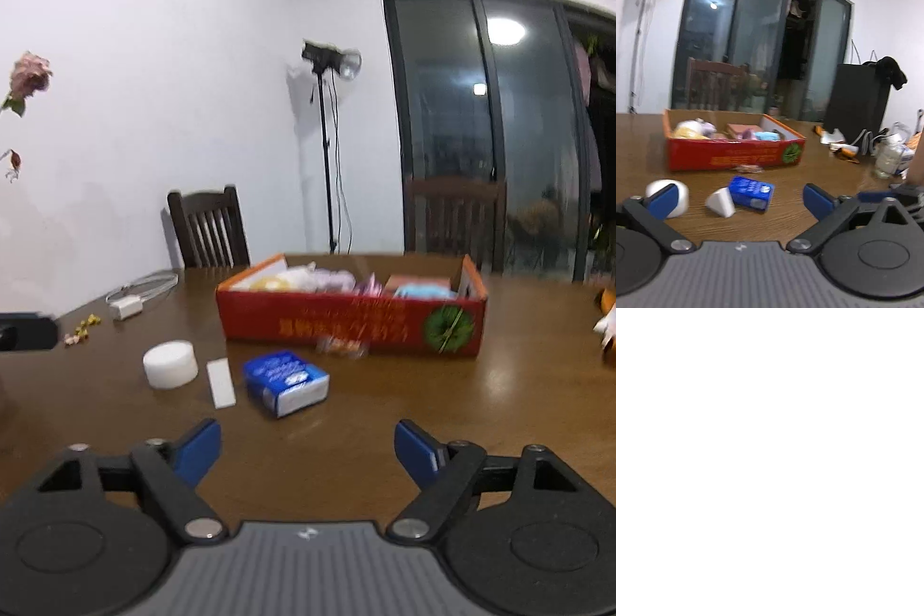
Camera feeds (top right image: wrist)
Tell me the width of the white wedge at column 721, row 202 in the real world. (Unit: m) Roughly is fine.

0.04

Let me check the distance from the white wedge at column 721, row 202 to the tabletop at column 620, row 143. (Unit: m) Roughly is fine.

0.33

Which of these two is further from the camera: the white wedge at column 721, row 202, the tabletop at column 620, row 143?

tabletop

